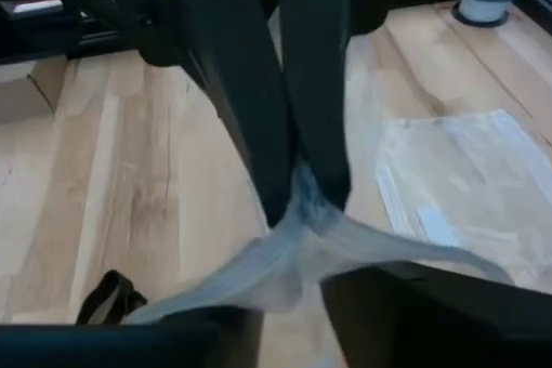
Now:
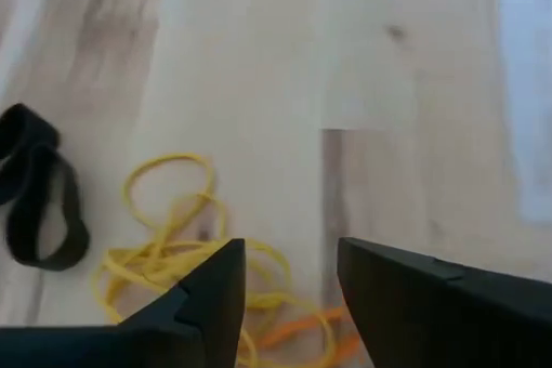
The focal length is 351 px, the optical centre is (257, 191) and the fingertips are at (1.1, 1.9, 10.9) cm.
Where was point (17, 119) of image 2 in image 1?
[113, 278]
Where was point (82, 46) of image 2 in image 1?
[133, 225]
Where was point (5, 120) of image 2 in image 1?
[105, 279]
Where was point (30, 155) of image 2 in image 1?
[126, 298]
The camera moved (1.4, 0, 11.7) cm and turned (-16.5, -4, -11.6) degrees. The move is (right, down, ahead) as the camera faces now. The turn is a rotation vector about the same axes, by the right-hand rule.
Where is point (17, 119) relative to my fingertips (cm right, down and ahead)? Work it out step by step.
In image 1: (113, 278)
Lens distortion: small
Without the rotation = (113, 278) rotated by (16.5, 4, 11.6) degrees = (139, 148)
Parallax in x = 139 − 17 = 122 px
Pixels from centre = 139 − 257 = -118 px
Depth = (focal length × move right − pixels from centre × move ahead) ÷ parallax = (351 × 1.4 − (-118) × 11.7) ÷ 122 = (491.4 − (-1380.6)) ÷ 122 = 1872 ÷ 122 = 15.3 cm
Right of the camera ≈ -10.6 cm
Down from the camera ≈ -3.2 cm
Offset = (right, down, depth) − fingertips = (-10.6, -3.2, 15.3) − (1.1, 1.9, 10.9) = (-11.7, -5.1, 4.4) cm
Would the fingertips close on that exact spot? no
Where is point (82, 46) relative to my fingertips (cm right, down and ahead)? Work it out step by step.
In image 1: (133, 225)
Lens distortion: small
Without the rotation = (133, 225) rotated by (16.5, 4, 11.6) degrees = (163, 101)
Parallax in x = 163 − 82 = 81 px
Pixels from centre = 163 − 257 = -94 px
Depth = (focal length × move right − pixels from centre × move ahead) ÷ parallax = (351 × 1.4 − (-94) × 11.7) ÷ 81 = (491.4 − (-1099.8)) ÷ 81 = 1591.2 ÷ 81 = 19.6 cm
Right of the camera ≈ -9.9 cm
Down from the camera ≈ -8.2 cm
Offset = (right, down, depth) − fingertips = (-9.9, -8.2, 19.6) − (1.1, 1.9, 10.9) = (-11.0, -10.1, 8.7) cm
Would the fingertips close on that exact spot? no
